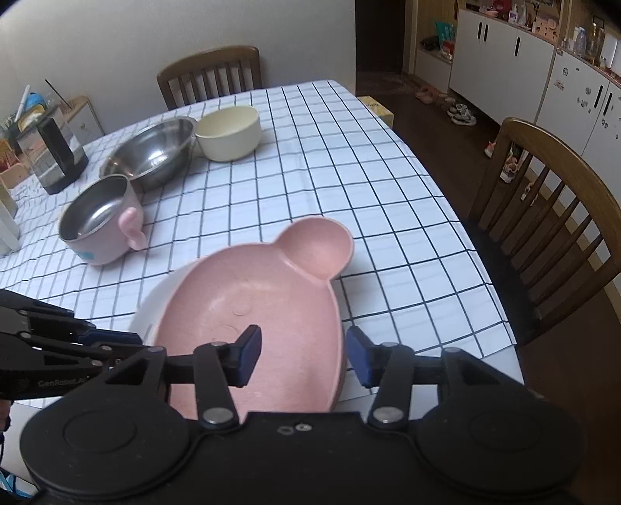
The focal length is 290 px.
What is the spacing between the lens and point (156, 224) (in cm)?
36.9

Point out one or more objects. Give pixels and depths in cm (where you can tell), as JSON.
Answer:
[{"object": "checked tablecloth", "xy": [350, 175], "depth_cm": 39.4}, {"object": "steel bowl", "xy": [151, 151], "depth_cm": 47.0}, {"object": "pink bear-shaped plate", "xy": [252, 311], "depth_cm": 25.6}, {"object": "white plate", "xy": [163, 300], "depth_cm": 26.4}, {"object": "pink steel-lined mug", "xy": [97, 220]}, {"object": "dark holder", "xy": [57, 154]}]

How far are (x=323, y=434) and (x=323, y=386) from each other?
0.499ft

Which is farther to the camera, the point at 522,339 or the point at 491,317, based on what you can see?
the point at 522,339

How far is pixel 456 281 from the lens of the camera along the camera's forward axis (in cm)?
28.4

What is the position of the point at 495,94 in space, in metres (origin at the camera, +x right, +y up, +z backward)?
(1.399, 1.248, -1.500)

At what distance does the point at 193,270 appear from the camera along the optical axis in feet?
0.863

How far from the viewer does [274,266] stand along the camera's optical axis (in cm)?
26.4

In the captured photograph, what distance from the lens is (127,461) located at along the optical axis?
0.036 m

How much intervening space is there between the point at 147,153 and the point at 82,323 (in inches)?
16.24

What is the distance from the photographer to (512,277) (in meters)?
0.638

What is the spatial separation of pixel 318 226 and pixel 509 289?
63.8cm

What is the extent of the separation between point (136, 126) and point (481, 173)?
1836mm

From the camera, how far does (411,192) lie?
1.208ft

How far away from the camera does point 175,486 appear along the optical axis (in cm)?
3.5

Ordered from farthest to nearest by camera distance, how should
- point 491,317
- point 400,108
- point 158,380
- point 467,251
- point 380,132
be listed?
1. point 400,108
2. point 380,132
3. point 467,251
4. point 491,317
5. point 158,380

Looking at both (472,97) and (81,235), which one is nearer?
(81,235)

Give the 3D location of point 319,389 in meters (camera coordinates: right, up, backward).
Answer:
(0.010, -0.090, -0.196)
